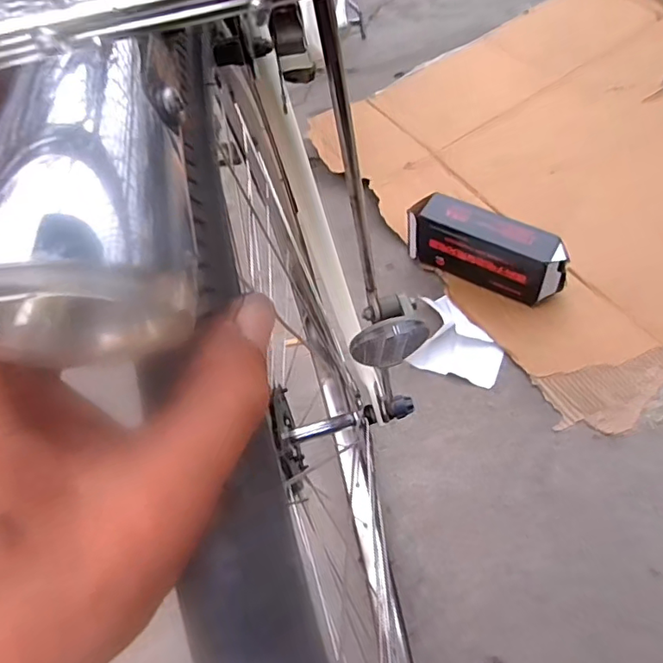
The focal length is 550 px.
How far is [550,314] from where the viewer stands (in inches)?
32.69

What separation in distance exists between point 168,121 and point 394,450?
2.265ft

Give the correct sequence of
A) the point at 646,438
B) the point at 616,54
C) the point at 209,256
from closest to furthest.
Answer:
the point at 209,256 < the point at 646,438 < the point at 616,54

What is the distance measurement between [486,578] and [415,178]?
67.9cm

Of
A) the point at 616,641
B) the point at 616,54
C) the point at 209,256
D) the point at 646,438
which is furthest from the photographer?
the point at 616,54

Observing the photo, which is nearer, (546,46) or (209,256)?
(209,256)

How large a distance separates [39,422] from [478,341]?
2.508ft

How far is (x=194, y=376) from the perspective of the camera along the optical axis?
13.9 cm

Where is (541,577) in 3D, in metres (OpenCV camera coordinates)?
(0.262, 0.299, 0.673)

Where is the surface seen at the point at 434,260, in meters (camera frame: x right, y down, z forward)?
(0.176, -0.121, 0.898)

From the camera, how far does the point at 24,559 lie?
12.1cm

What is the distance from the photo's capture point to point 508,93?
3.704ft

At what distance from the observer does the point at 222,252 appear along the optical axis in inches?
7.04

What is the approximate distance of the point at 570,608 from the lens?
0.650 metres

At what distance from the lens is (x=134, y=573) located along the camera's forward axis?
4.98 inches

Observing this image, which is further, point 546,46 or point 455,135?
point 455,135

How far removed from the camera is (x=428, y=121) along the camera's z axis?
1.207m

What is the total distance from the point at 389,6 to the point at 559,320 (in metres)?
0.968

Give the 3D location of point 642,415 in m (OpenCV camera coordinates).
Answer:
(0.438, 0.116, 0.734)

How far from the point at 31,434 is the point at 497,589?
68.0cm

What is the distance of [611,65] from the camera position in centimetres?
99.5

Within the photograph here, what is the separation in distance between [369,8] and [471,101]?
1.330ft

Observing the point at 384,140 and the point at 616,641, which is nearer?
the point at 616,641
